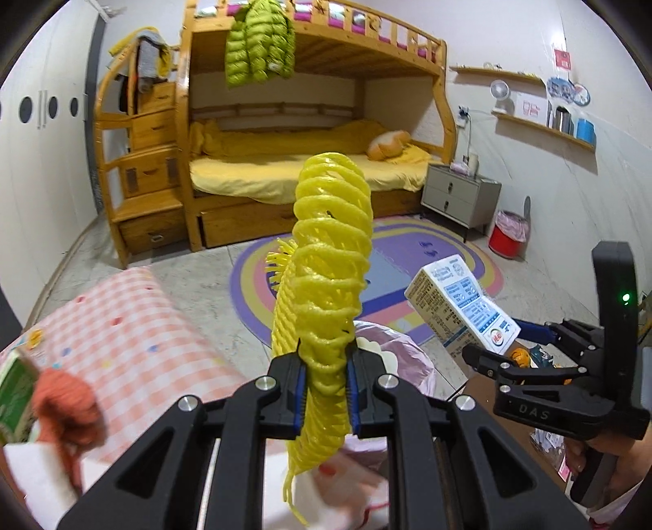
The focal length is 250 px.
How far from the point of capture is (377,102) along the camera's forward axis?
2.252 metres

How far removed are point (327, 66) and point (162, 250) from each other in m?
2.205

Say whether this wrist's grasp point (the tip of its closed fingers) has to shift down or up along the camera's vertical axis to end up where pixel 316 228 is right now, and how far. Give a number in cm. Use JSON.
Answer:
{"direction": "up", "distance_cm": 5.3}

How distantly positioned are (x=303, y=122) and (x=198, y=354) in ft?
8.985

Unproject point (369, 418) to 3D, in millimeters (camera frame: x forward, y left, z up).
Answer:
(64, -13, -42)

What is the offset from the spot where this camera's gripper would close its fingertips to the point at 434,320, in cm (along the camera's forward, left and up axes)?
(7.1, -9.5, -0.4)

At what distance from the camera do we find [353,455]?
0.278m

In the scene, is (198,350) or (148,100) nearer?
(198,350)

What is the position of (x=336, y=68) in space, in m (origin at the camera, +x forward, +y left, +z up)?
(1.883, -0.116, 2.072)

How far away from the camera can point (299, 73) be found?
2010 mm

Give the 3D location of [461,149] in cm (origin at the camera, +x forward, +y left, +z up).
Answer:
(161.6, -109.1, 101.7)

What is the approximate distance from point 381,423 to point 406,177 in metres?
1.746

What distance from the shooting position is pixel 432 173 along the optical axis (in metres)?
1.528

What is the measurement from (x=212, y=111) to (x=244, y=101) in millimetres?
339

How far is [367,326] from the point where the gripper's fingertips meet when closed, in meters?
0.369

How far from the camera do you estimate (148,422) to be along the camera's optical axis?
0.494 feet

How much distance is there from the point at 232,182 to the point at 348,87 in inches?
89.18

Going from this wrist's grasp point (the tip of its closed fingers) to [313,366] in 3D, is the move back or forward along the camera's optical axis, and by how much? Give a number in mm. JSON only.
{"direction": "back", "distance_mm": 36}

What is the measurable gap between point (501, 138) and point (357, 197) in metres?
1.968

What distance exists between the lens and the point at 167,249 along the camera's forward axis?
1202mm

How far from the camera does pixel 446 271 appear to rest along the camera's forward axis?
209 mm

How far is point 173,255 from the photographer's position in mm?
1155

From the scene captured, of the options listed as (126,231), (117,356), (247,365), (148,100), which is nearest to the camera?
(117,356)

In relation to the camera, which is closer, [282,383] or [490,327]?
[282,383]

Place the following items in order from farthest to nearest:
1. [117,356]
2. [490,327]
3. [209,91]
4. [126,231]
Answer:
[209,91] > [126,231] > [117,356] > [490,327]

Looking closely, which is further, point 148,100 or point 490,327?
point 148,100

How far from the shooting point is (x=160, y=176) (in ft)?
3.825
